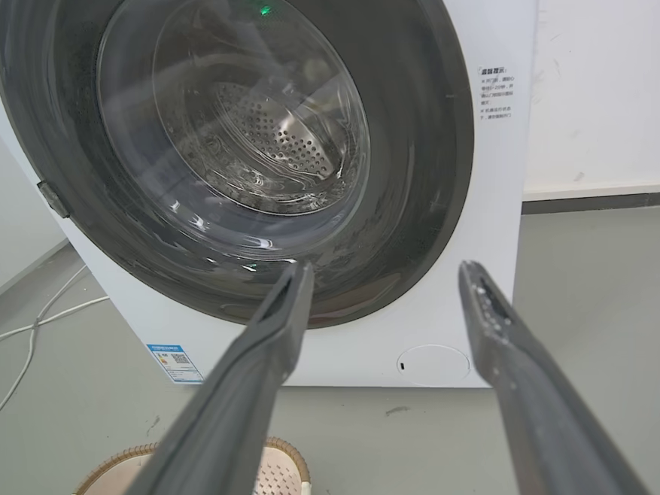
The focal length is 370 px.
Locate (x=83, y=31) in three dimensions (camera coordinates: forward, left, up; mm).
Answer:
(372, 233, 205)

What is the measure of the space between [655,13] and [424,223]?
77.4 centimetres

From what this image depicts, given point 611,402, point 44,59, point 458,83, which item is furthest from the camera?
point 611,402

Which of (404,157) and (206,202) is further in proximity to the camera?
(206,202)

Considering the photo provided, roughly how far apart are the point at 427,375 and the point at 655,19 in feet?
2.78

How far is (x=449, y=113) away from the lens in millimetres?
295

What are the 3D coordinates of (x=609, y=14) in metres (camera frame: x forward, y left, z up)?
(0.673, -0.569, 0.480)

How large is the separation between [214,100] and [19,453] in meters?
0.79

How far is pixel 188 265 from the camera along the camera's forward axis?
510 millimetres

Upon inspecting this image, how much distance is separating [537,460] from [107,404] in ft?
3.05

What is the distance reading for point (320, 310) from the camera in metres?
0.48

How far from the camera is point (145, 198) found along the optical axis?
1.588ft

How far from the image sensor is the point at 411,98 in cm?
30.8

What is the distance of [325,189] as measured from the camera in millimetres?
470

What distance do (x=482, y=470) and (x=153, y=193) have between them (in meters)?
0.59

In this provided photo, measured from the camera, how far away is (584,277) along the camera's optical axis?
76.3cm

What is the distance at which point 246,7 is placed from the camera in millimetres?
348

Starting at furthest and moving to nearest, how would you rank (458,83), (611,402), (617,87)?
(617,87) > (611,402) > (458,83)

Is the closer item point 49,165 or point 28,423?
point 49,165

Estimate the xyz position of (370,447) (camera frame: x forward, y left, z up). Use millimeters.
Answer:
(586, -64, -322)

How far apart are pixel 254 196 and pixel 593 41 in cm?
77.9

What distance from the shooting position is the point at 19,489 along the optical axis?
26.61 inches

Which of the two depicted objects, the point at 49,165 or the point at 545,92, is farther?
the point at 545,92
